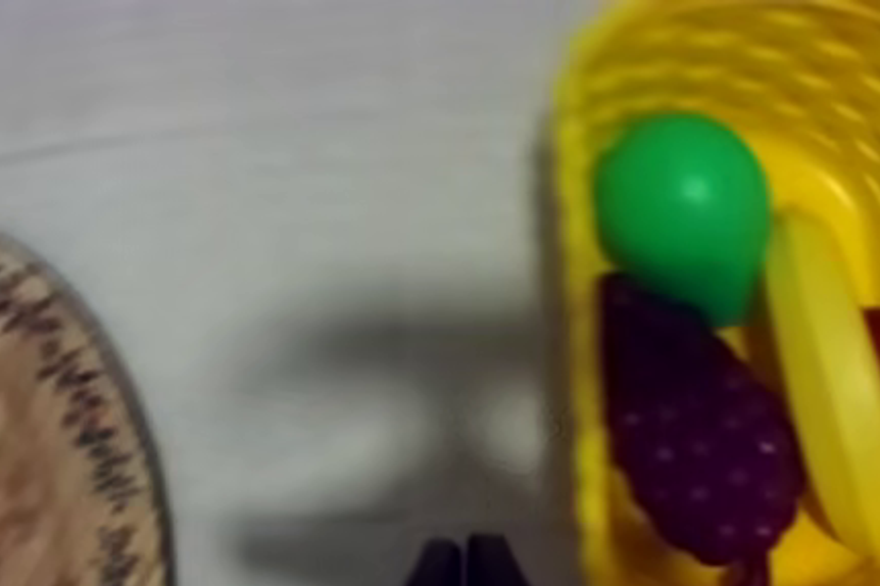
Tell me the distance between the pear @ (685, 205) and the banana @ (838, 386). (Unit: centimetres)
8.1 cm
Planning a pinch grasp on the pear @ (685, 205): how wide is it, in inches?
2.6 in
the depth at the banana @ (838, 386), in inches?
9.9 in
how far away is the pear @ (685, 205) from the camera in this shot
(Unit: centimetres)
25.7 cm
